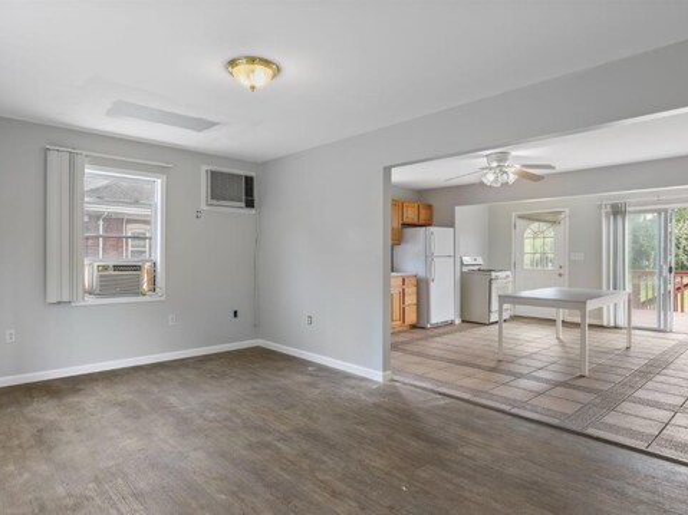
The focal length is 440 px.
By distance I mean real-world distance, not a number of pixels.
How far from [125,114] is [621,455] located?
14.4 ft

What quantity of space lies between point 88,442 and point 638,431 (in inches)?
143

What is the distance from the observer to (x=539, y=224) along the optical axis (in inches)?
329

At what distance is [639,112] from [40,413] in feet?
14.9

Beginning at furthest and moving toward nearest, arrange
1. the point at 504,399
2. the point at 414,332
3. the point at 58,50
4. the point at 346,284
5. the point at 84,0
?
1. the point at 414,332
2. the point at 346,284
3. the point at 504,399
4. the point at 58,50
5. the point at 84,0

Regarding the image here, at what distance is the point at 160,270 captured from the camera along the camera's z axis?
476 centimetres

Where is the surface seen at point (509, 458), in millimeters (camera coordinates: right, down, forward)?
(972, 1190, 2652)

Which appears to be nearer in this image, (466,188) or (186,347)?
(186,347)

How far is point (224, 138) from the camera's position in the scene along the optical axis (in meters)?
4.48

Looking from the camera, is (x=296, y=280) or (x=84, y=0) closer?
(x=84, y=0)

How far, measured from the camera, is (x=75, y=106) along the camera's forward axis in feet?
11.5

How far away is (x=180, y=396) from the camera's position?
3.63 m

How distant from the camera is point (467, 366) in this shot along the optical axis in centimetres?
472

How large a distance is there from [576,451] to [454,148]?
2313 millimetres

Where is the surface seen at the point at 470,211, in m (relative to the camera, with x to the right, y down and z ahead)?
(2.32, -0.85, 8.26)

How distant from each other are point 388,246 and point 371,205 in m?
0.43

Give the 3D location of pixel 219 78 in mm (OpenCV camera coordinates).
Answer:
(-870, -1244, 2991)

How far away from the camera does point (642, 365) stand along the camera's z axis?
4.90m

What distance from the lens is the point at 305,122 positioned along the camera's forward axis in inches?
157

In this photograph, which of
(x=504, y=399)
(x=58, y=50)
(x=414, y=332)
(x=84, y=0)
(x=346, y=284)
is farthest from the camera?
(x=414, y=332)

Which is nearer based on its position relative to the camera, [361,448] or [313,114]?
[361,448]

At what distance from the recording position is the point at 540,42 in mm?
2568

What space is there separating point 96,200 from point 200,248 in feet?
3.96
